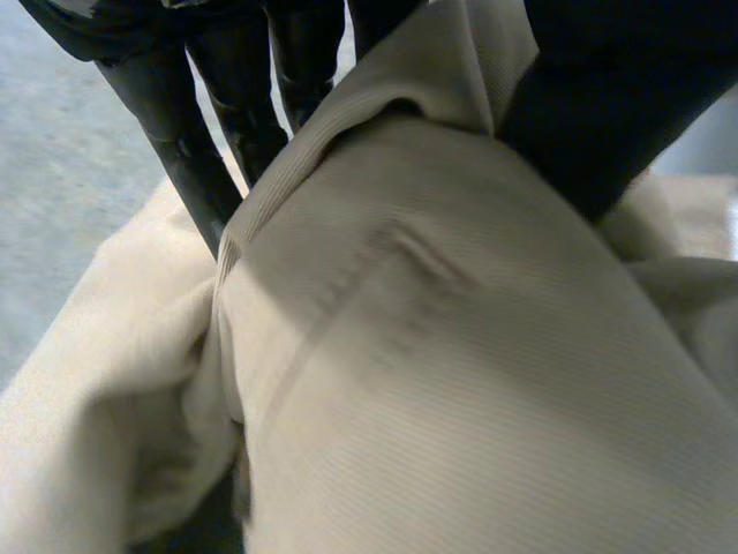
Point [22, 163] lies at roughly 48.2 centimeters from the camera.
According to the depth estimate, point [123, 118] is 51.1 centimeters from the camera.
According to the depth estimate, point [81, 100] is 49.2 centimeters from the camera.
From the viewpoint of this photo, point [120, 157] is 51.7 centimeters away.
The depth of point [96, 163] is 50.8 centimeters.
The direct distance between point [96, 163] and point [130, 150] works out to 3.9 centimeters.
